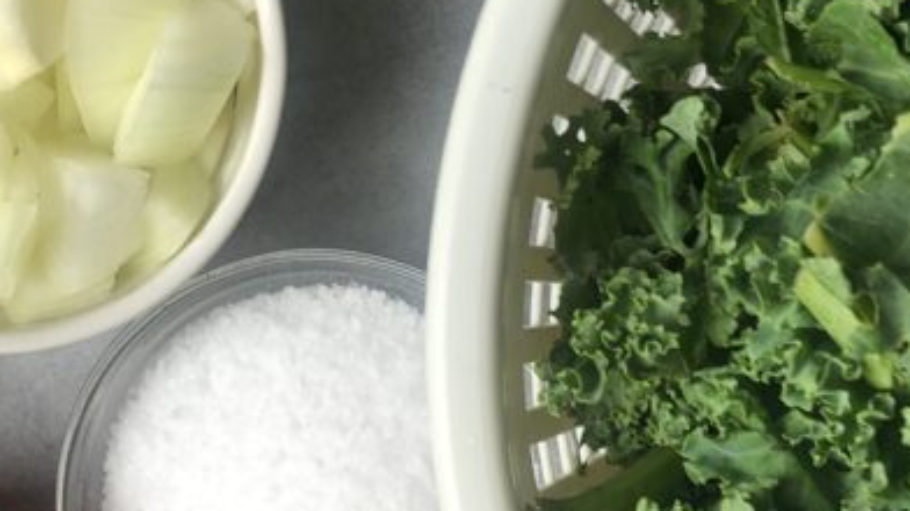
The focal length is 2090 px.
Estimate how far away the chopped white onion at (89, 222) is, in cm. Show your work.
Endpoints: (88, 154), (88, 309)
True size ≈ 2.7 cm
Size in pixels = 309 - 154 = 155 px
Depth = focal length × true size / size in pixels = 2090 × 2.7 / 155 = 36.4 cm
